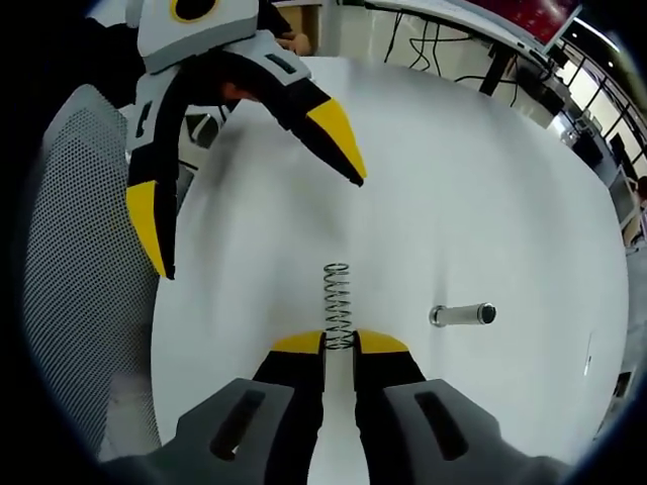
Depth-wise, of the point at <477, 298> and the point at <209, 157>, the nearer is the point at <477, 298>.
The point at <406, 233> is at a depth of 0.160 m.
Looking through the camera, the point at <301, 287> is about 0.145 m away.
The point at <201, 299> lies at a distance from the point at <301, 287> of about 0.081 m.
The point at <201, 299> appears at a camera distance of 0.139 m.
